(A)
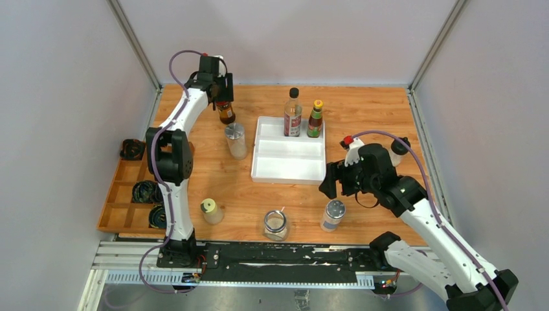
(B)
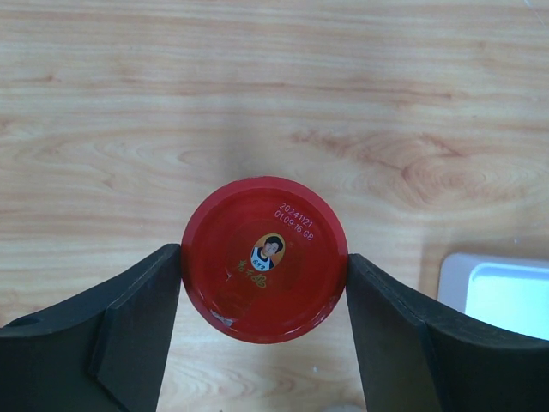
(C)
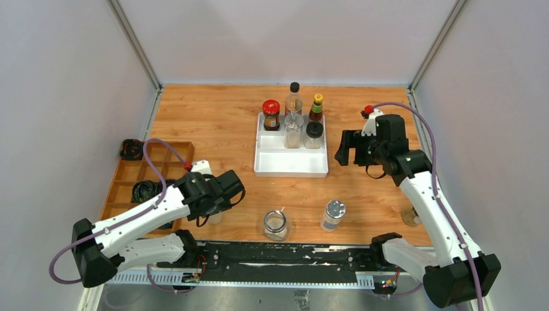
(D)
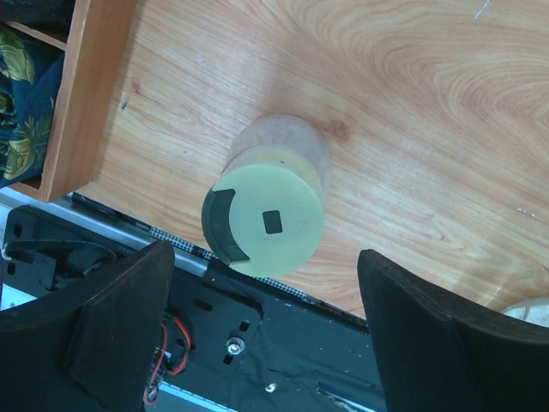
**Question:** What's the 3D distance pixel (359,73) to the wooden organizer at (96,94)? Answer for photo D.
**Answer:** 157 mm

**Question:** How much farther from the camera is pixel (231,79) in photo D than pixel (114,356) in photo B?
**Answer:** 146 mm

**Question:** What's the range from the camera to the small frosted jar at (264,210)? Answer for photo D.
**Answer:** 139 mm

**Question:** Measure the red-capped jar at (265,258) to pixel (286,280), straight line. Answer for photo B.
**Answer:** 12 mm

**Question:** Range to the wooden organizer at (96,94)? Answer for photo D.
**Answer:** 216 mm

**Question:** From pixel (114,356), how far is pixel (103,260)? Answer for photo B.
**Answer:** 215 mm

